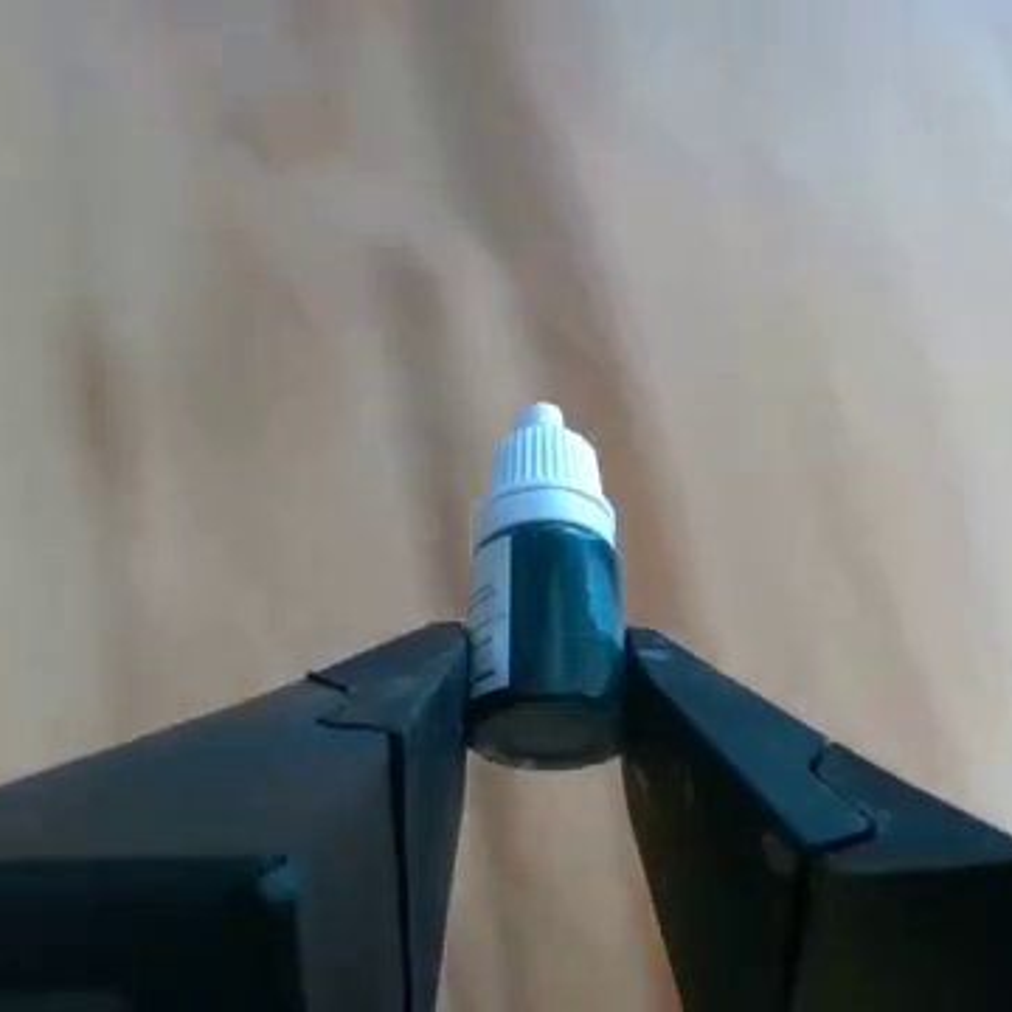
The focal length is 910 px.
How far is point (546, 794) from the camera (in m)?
0.273
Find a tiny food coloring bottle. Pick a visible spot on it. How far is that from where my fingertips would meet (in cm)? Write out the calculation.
Where the fingertips would meet: at (555, 663), depth: about 10.9 cm
Tiny food coloring bottle: at (552, 597), depth: about 10.2 cm
Forward = object depth - fingertip depth = 10.2 - 10.9 = -0.7 cm
Right of the fingertips: about -0.1 cm
Down from the fingertips: about -0.9 cm
Total distance = sqrt(forward^2 + right^2 + down^2) = sqrt((-0.7)^2 + (-0.1)^2 + (-0.9)^2) = 1.1 cm
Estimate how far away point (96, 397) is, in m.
0.274
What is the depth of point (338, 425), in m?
0.288
